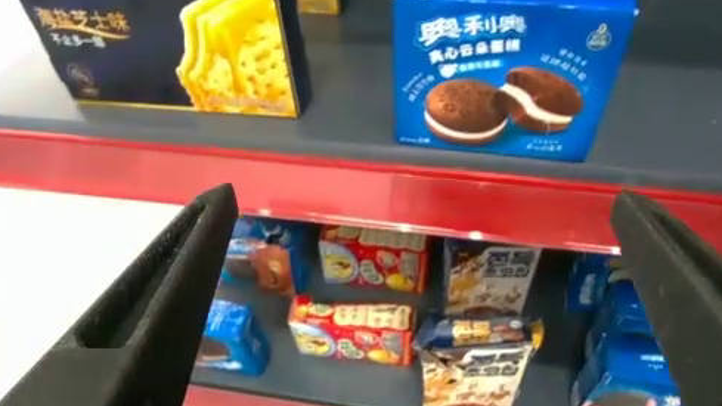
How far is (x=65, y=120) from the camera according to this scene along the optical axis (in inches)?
12.46

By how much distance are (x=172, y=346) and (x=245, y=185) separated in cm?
22.2

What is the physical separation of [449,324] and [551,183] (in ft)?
0.85

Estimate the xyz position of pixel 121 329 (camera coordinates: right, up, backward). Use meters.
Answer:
(-0.042, -0.022, -0.086)

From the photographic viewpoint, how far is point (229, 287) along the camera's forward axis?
0.68 metres

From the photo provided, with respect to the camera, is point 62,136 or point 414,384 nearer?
point 62,136

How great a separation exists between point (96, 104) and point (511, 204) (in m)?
0.27

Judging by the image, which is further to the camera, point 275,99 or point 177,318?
point 275,99

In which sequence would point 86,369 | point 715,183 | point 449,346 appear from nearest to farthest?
point 86,369 → point 715,183 → point 449,346

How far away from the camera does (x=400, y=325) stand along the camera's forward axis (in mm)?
549

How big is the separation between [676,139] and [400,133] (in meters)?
0.16

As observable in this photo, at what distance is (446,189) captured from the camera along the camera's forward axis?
277mm

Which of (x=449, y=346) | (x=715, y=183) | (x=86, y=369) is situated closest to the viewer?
(x=86, y=369)

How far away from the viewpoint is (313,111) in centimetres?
31.4

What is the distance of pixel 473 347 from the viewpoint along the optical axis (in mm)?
463

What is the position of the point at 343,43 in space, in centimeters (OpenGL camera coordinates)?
(-1.2, 11.9, -37.1)

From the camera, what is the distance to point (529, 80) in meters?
0.24

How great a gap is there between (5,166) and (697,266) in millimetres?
390

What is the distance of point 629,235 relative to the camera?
0.11m

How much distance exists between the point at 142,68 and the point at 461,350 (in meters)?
0.36

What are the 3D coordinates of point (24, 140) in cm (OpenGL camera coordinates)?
(-21.4, 3.9, -32.0)

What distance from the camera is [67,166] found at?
325mm

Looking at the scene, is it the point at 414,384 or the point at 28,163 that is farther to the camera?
the point at 414,384
